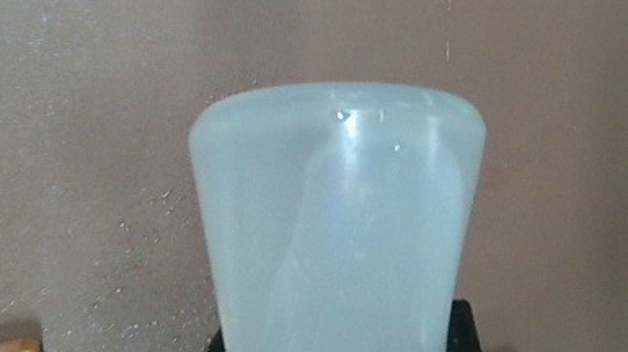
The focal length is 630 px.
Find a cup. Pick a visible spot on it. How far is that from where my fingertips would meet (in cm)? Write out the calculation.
Where the fingertips would meet: pixel (350, 329), depth: about 16.4 cm
Cup: pixel (335, 188), depth: about 12.0 cm
Forward = object depth - fingertip depth = 12.0 - 16.4 = -4.4 cm
Right of the fingertips: about 0.0 cm
Down from the fingertips: about -4.3 cm
Total distance = sqrt(forward^2 + right^2 + down^2) = sqrt((-4.4)^2 + 0.0^2 + (-4.3)^2) = 6.2 cm
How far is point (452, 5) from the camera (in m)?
0.416
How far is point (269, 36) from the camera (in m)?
0.370
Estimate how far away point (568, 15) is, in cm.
45.4
